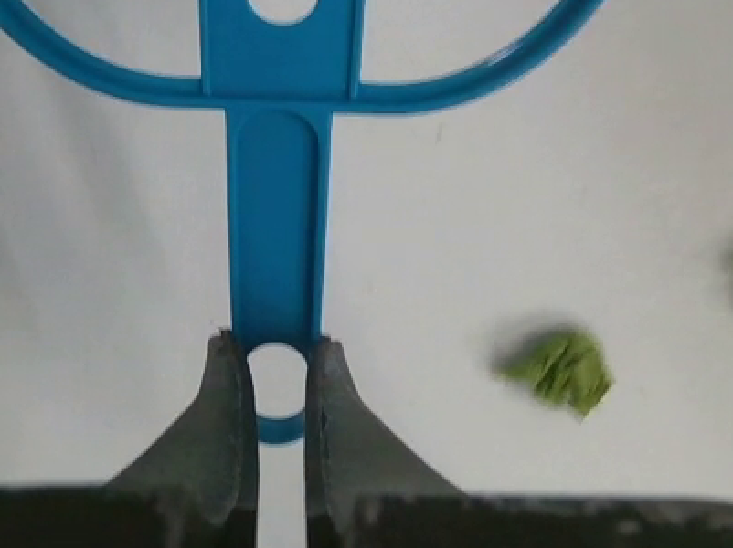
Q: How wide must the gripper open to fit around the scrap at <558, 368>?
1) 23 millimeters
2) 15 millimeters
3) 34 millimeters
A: 3)
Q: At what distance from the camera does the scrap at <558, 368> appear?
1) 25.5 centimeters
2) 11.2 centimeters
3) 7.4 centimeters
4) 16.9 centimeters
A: 1)
